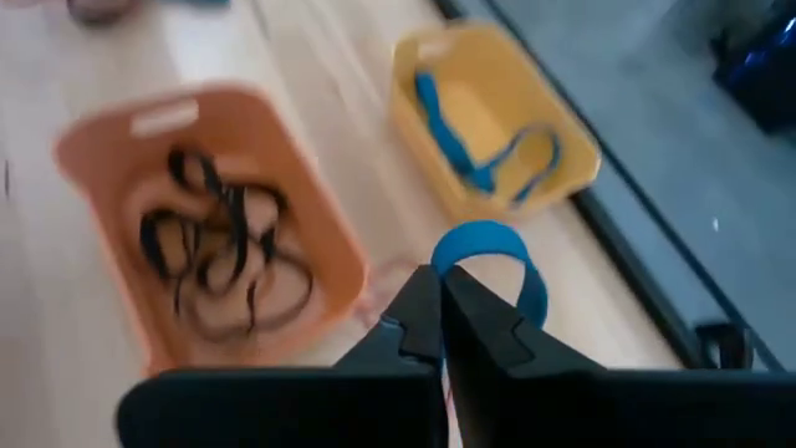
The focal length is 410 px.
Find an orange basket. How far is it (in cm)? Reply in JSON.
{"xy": [115, 147], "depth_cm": 29.2}
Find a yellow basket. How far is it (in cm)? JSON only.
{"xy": [499, 97], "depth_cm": 44.7}
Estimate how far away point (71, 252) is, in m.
0.30
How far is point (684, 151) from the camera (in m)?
1.91
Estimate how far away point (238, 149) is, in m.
0.35
